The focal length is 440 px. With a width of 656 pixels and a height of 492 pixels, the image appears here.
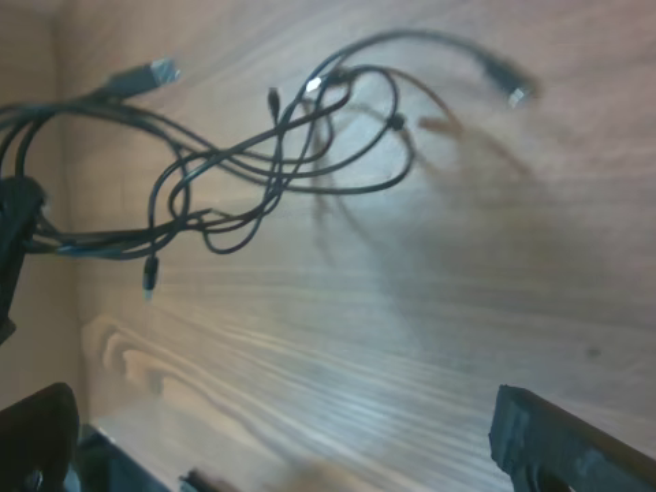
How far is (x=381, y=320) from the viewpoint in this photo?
34.8 cm

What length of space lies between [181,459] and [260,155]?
44.3 centimetres

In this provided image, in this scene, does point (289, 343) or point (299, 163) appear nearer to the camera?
point (299, 163)

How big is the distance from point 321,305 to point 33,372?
68.1 centimetres

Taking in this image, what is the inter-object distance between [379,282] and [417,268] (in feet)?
0.12

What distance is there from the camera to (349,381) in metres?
0.38

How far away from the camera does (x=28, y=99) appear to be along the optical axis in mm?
757

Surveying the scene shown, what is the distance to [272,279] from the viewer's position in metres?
0.43

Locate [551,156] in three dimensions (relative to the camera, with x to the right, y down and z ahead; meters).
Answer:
(0.125, -0.051, 0.260)

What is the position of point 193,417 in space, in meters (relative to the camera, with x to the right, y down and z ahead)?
(-0.175, 0.223, 0.562)

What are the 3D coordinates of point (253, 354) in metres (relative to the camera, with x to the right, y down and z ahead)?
(-0.079, 0.114, 0.463)

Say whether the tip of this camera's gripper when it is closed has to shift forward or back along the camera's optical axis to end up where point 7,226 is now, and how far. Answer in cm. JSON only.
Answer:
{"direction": "forward", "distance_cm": 10.2}

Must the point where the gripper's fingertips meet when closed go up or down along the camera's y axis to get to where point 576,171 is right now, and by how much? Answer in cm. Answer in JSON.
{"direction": "up", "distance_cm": 7.5}

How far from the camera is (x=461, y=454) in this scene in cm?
31.4

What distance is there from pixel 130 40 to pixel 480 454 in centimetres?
62.8

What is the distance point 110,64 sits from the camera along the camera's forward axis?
0.63m

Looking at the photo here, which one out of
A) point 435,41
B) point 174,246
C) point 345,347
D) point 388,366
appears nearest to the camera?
point 435,41

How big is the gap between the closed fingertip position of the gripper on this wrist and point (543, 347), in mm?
225

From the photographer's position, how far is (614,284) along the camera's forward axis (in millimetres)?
246

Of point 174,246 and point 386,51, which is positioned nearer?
point 386,51

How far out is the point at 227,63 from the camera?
44.7cm

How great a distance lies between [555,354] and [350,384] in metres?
0.17

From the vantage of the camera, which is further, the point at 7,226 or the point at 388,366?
the point at 388,366

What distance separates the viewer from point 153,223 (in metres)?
0.58

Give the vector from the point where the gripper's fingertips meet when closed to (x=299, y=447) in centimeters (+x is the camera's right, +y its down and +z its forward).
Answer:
(-2.0, 16.1, 33.4)

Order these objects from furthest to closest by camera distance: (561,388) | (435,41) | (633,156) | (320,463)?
(320,463), (435,41), (561,388), (633,156)

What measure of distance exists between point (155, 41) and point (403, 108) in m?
0.39
